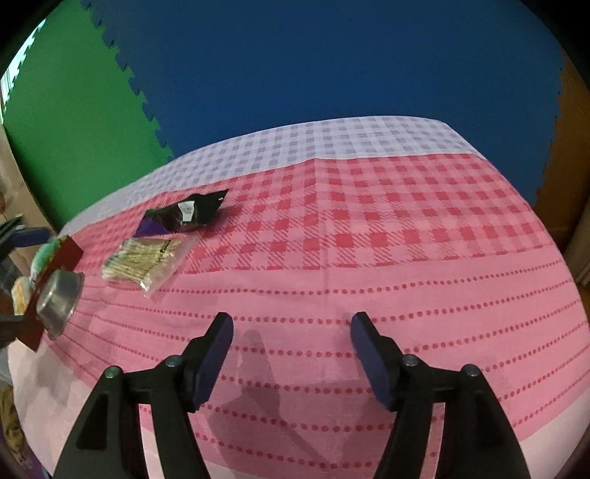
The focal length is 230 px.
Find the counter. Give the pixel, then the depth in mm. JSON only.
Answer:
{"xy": [369, 280], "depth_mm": 135}

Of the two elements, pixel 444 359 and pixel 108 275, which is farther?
pixel 108 275

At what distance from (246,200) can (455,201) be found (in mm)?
207

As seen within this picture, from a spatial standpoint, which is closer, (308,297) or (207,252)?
(308,297)

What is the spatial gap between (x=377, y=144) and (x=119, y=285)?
1.163 ft

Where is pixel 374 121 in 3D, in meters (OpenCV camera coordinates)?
(0.135, -0.217, 0.311)

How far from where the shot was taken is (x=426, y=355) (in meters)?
0.094

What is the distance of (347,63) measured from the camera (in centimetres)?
26.5

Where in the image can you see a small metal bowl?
(59,299)

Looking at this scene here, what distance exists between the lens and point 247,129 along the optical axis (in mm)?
379

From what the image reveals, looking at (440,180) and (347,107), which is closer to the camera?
(440,180)

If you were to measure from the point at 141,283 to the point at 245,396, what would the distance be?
15.6cm

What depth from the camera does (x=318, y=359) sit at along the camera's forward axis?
0.110m

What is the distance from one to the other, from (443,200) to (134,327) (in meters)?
0.291

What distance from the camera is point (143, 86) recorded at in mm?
297

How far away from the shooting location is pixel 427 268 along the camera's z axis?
0.129 m

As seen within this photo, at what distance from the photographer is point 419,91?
0.272 metres

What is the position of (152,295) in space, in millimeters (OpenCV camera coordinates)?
(-124, 37, 173)

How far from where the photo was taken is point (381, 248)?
14.9 centimetres
